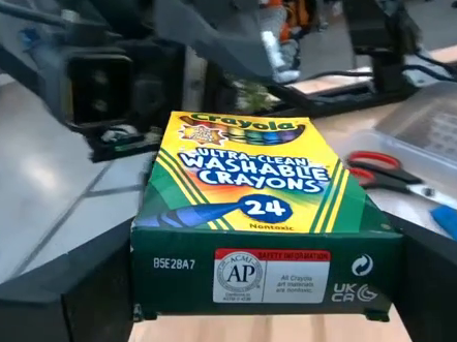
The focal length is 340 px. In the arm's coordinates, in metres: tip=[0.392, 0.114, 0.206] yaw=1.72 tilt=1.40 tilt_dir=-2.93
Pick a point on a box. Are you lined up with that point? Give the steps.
Box: at (251, 227)
Where the gripper would land if lowered vertically: (259, 223)
Gap right in the image: about 0.001 m
Gap up in the image: about -0.019 m
Image right, in the arm's axes = (cos(yaw), sin(yaw)) = (cos(1.72), sin(1.72)) = (-0.149, 0.989)
Image up, in the arm's axes = (-sin(yaw), cos(yaw)) = (-0.989, -0.149)
Move = gap right * image right + gap up * image up = 0.001 * (-0.149, 0.989) + (-0.019) * (-0.989, -0.149) = (0.019, 0.004) m
New position = tip + move = (0.392, 0.114) + (0.019, 0.004) = (0.411, 0.118) m
Length of the move = sqrt(0.019^2 + 0.004^2) = 0.019 m
Lined up (within 0.02 m)? 0.019 < 0.02, so yes
